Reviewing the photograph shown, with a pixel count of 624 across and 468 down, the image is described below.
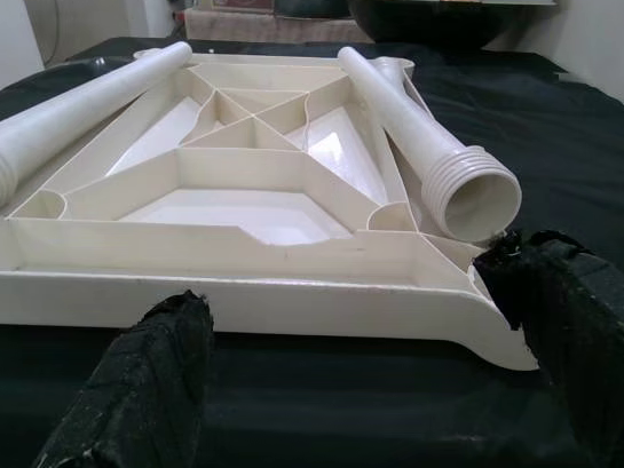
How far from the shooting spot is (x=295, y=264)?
217 millimetres

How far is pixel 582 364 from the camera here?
0.07 meters

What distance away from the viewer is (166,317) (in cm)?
8.7

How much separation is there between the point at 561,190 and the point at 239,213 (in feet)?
0.81

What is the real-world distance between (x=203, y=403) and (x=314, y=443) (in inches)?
4.01

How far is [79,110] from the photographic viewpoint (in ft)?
1.06

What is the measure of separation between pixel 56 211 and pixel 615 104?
66.0cm

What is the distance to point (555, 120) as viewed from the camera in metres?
0.51

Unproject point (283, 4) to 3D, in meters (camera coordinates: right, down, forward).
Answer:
(-0.062, -0.507, 1.024)

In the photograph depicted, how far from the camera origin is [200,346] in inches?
3.66

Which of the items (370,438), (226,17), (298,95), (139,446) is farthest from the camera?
(226,17)

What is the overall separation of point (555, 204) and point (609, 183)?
0.284 ft

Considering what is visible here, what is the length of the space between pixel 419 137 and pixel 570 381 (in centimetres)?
21.7

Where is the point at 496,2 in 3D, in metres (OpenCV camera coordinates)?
(0.317, -0.397, 0.798)

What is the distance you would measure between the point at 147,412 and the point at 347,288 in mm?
125

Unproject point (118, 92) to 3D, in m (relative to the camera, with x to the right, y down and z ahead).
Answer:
(-0.153, -0.113, 0.369)

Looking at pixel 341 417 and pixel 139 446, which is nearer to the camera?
pixel 139 446

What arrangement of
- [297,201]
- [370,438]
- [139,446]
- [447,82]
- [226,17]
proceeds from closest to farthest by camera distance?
[139,446]
[370,438]
[297,201]
[447,82]
[226,17]

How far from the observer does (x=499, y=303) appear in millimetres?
94

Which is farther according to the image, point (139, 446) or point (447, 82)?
point (447, 82)

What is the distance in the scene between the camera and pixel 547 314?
0.08 meters

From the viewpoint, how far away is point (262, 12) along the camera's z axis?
104.5 centimetres
